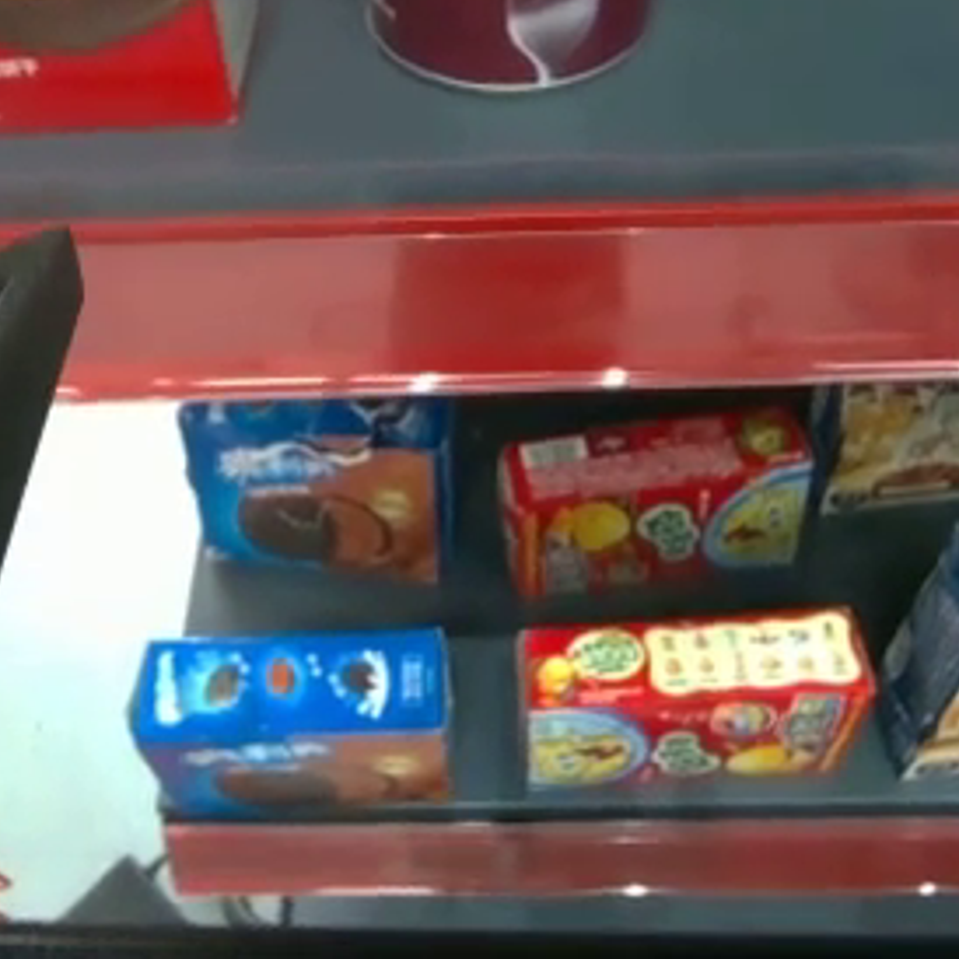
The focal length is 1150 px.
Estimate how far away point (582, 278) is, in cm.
23.2
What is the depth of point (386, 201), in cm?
23.5
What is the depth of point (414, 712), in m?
0.471
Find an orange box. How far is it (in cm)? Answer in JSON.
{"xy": [694, 698], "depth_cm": 47.2}
